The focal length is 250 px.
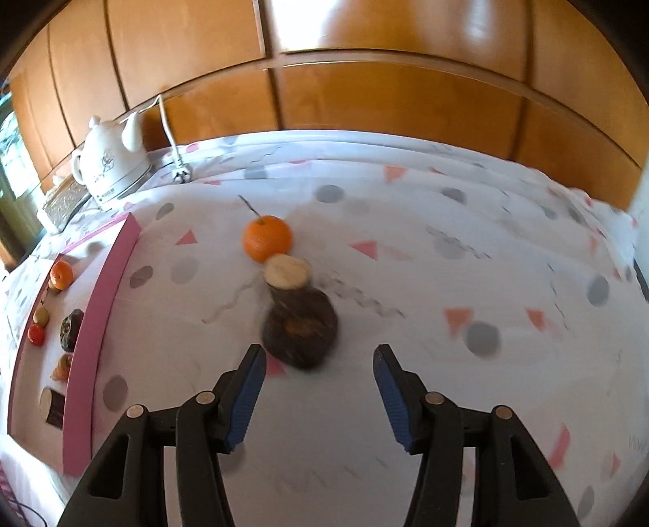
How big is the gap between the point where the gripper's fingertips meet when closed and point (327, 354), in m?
0.024

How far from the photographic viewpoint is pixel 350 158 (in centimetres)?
29.5

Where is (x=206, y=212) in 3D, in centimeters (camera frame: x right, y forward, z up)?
(-13.0, 25.9, 8.1)

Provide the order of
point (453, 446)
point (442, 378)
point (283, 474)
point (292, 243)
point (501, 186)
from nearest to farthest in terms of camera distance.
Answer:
point (453, 446)
point (283, 474)
point (442, 378)
point (292, 243)
point (501, 186)

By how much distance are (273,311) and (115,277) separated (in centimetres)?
18.9

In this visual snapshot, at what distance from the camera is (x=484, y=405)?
0.385 ft

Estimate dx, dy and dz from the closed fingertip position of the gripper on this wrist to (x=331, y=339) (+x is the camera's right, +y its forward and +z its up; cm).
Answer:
(0.6, 1.1, 0.4)

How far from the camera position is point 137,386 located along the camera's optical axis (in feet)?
0.445

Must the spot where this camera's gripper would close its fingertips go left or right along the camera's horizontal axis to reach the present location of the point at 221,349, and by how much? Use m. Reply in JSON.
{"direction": "left", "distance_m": 0.067}

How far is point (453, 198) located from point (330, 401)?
23.1 centimetres

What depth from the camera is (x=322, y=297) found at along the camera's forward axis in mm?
149

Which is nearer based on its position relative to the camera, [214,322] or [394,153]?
[214,322]

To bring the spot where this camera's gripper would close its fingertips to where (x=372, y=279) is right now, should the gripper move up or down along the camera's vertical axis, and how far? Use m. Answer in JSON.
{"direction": "up", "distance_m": 0.039}

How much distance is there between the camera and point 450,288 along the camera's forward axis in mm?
176

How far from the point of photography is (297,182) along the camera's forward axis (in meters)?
0.265

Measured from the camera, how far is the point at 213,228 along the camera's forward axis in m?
0.240

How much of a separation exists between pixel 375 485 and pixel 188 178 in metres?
0.419

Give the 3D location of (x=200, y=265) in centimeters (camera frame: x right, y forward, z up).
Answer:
(-10.8, 20.8, 1.6)

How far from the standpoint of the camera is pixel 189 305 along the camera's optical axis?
18.1 cm

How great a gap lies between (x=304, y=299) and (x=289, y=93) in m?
0.340

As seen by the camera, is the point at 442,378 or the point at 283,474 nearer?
the point at 283,474

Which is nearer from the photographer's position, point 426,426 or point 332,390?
point 426,426

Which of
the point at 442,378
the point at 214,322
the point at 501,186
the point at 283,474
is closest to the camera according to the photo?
the point at 283,474

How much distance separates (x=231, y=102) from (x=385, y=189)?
310 millimetres

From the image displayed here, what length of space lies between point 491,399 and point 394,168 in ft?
0.747

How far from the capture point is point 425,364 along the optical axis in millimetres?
142

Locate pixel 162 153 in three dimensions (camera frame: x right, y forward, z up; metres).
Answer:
(-0.329, 0.396, 0.271)
